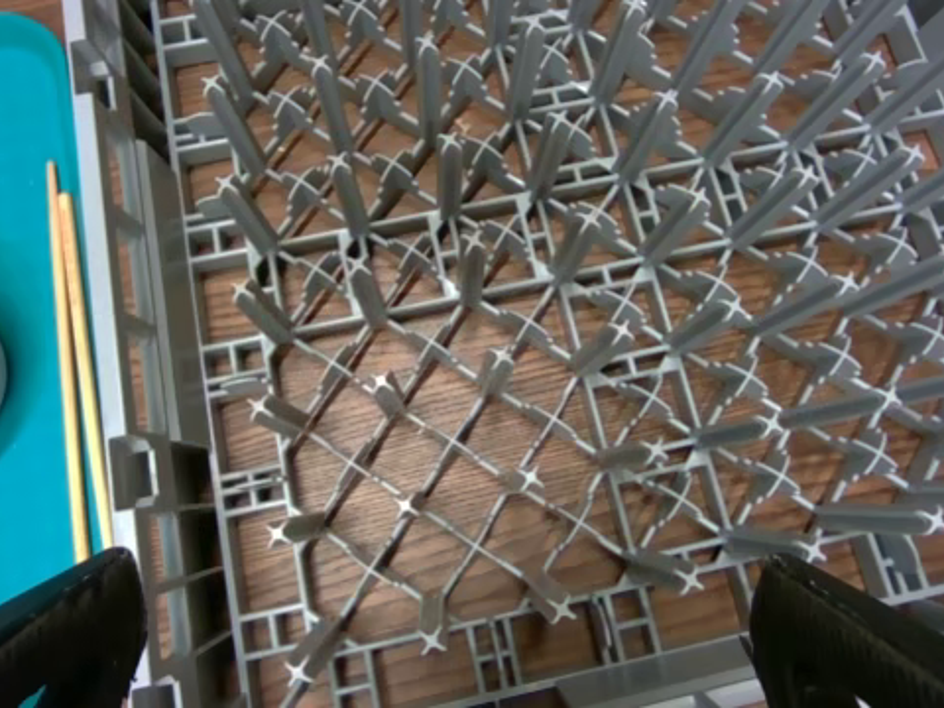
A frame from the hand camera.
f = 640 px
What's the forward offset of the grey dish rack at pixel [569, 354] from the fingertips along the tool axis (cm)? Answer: About 24.8 cm, forward only.
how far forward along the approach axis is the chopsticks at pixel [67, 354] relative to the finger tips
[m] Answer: Roughly 0.253 m ahead of the tips.
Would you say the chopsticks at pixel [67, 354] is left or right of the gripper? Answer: That's left.
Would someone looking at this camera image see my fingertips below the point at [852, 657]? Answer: No.
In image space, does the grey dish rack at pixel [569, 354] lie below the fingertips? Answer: No.
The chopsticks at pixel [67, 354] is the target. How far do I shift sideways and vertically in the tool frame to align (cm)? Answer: Shift 21.6 cm to the left and 8.0 cm down.
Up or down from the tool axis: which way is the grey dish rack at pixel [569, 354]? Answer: It's down in the gripper's frame.
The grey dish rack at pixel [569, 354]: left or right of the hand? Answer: The answer is right.
